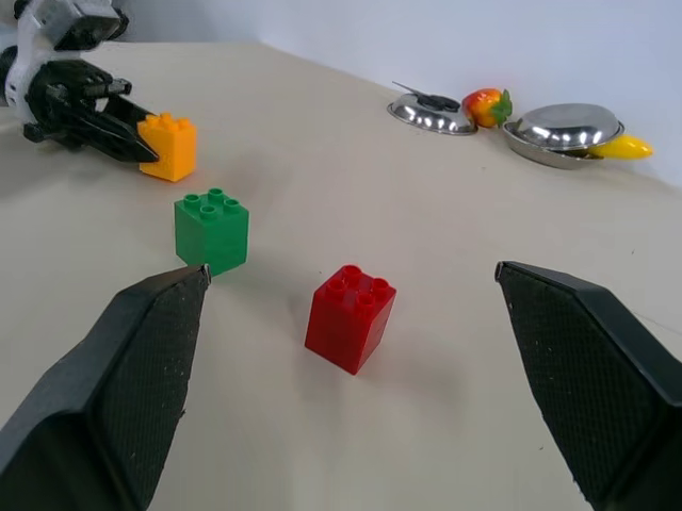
I'd like to know which is nearer the camera: the spot at (181,172) or the spot at (384,330). Answer in JSON.
Answer:
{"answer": "spot at (384,330)"}
From the camera, how far is the spot at (311,390), in inches? Answer in JSON.
Answer:
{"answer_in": 7.9}
Depth of the spot at (287,452) from the viewer, in inches? Answer in JSON.
Answer:
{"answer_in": 6.8}
